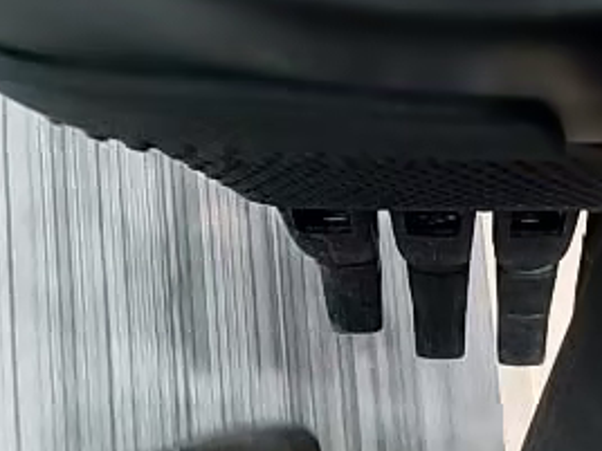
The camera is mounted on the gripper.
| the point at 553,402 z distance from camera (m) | 0.072 |
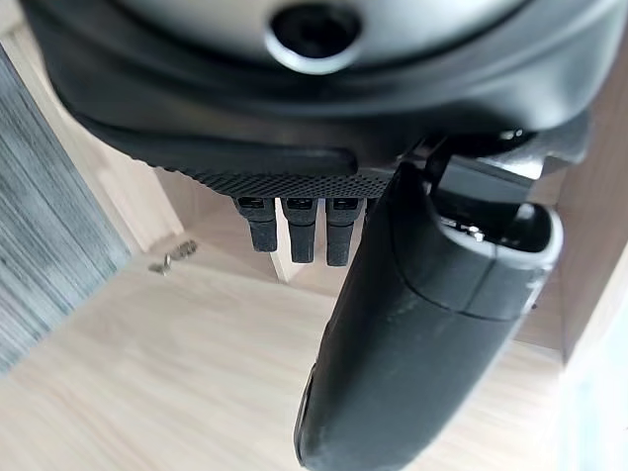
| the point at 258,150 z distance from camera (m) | 0.062 |
